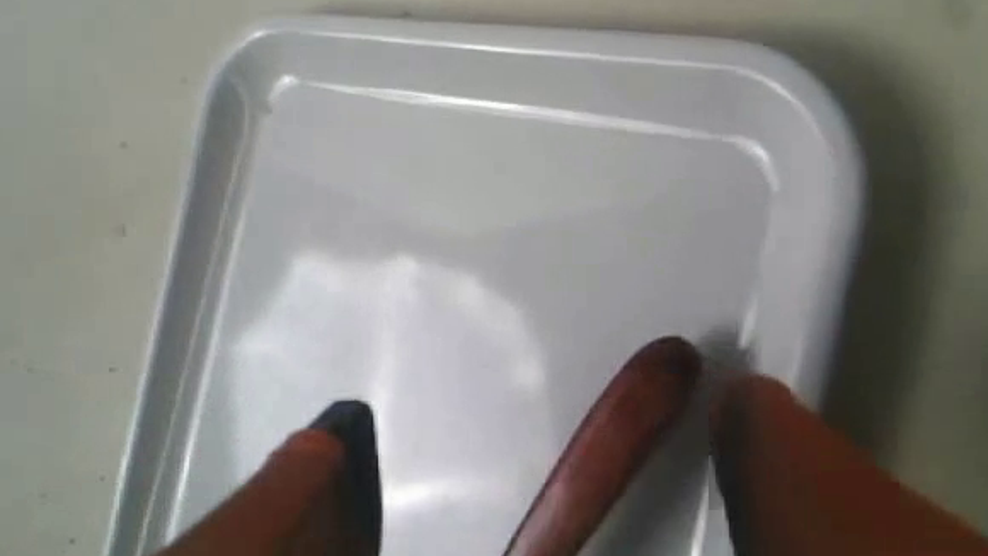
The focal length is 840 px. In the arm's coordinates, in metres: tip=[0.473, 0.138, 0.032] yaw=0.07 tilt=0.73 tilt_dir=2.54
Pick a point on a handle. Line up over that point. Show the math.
Handle: at (586, 495)
Going straight down, the gripper lands at: (671, 430)
Error right in the image ≈ -0.016 m
Error up in the image ≈ -0.013 m
Image right, in the arm's axes = (cos(yaw), sin(yaw)) = (cos(0.07), sin(0.07)) = (0.998, 0.070)
Image up, in the arm's axes = (-sin(yaw), cos(yaw)) = (-0.070, 0.998)
Move = error right × image right + error up × image up = -0.016 × (0.998, 0.070) + (-0.013) × (-0.070, 0.998) = (-0.015, -0.014) m
Target = tip + move = (0.473, 0.138) + (-0.015, -0.014) = (0.458, 0.124) m
Length of the move = √((-0.015)² + (-0.014)²) = 0.021 m
Lined up already (within 0.02 m)? 0.021 ≥ 0.02, so no
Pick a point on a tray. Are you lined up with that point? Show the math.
Tray: at (477, 196)
Going straight down, the gripper lands at: (671, 430)
Error right in the image ≈ -0.055 m
Error up in the image ≈ 0.046 m
Image right, in the arm's axes = (cos(yaw), sin(yaw)) = (cos(0.07), sin(0.07)) = (0.998, 0.070)
Image up, in the arm's axes = (-sin(yaw), cos(yaw)) = (-0.070, 0.998)
Move = error right × image right + error up × image up = -0.055 × (0.998, 0.070) + 0.046 × (-0.070, 0.998) = (-0.058, 0.042) m
Target = tip + move = (0.473, 0.138) + (-0.058, 0.042) = (0.415, 0.180) m
Length of the move = √((-0.058)² + 0.042²) = 0.072 m
Lined up (within 0.02 m)? 0.072 ≥ 0.02, so no
